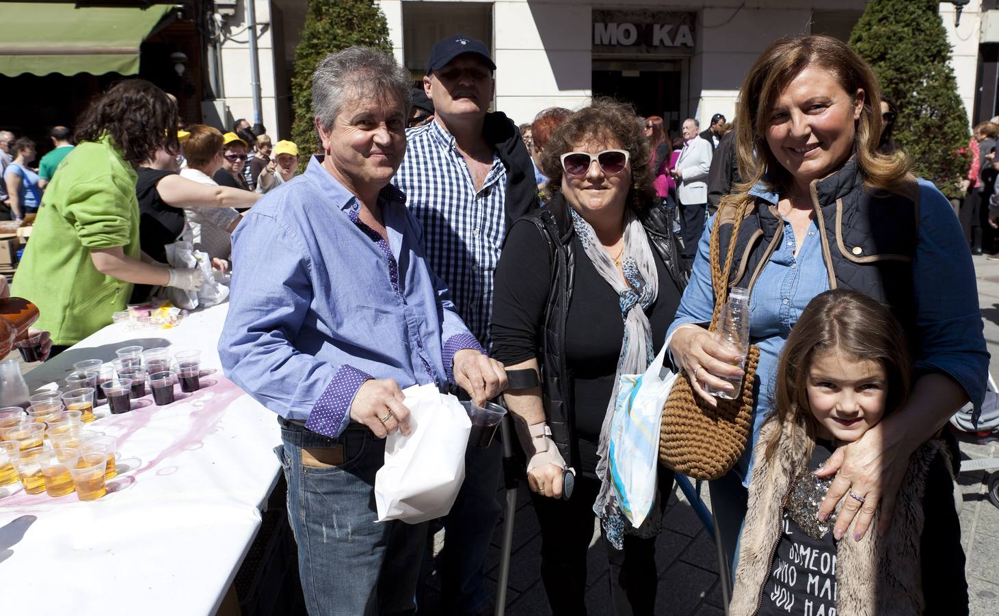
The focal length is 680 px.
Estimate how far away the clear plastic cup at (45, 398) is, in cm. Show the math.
Endpoints: (29, 398), (61, 395)
True span ≈ 11.1 cm
Span in the image = √((61 − 29)² + (398 − 395)²) = 32 px
Depth = focal length × true span / span in the image = 680 × 11.1 / 32 = 235.9 cm
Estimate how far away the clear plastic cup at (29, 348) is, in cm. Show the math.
Endpoints: (29, 333), (29, 362)
True span ≈ 11.9 cm
Span in the image = 362 − 333 = 29 px
Depth = focal length × true span / span in the image = 680 × 11.9 / 29 = 279.0 cm
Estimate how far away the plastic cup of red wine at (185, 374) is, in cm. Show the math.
Endpoints: (186, 349), (189, 392)
True span ≈ 17.4 cm
Span in the image = √((189 − 186)² + (392 − 349)²) = 43 px
Depth = focal length × true span / span in the image = 680 × 17.4 / 43 = 275.2 cm
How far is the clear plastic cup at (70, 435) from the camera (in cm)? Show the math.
Endpoints: (47, 434), (94, 432)
True span ≈ 13.9 cm
Span in the image = √((94 − 47)² + (434 − 432)²) = 47 px
Depth = focal length × true span / span in the image = 680 × 13.9 / 47 = 201.1 cm
